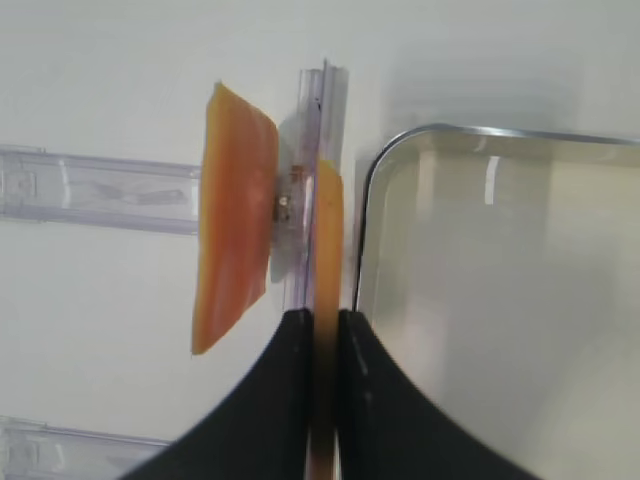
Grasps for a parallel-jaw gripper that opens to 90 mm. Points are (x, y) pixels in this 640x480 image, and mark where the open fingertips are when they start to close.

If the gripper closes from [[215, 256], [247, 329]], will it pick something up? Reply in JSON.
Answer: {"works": false, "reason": "finger_hits_object"}

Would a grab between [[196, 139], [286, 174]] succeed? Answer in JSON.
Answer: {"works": true}

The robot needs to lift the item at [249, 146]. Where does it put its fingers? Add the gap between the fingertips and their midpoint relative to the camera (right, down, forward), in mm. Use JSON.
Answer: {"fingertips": [[193, 208], [277, 218]], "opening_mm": 31, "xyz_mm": [-31, -2, 177]}

